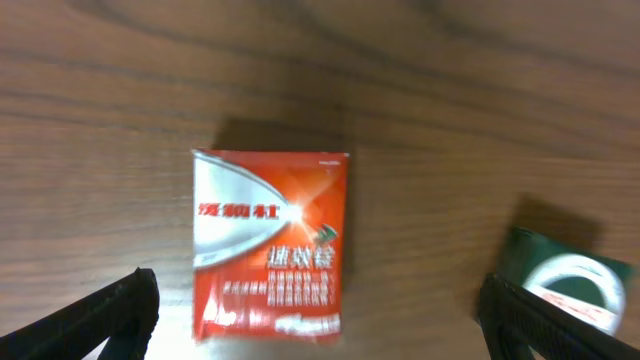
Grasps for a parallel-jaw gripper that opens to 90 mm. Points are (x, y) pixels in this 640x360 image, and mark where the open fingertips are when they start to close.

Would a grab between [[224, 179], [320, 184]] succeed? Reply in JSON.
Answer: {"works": false, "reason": "too_narrow"}

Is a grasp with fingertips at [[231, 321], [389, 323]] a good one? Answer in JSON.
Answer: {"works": false, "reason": "finger_hits_object"}

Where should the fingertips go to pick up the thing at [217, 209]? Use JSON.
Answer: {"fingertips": [[184, 234], [353, 234]]}

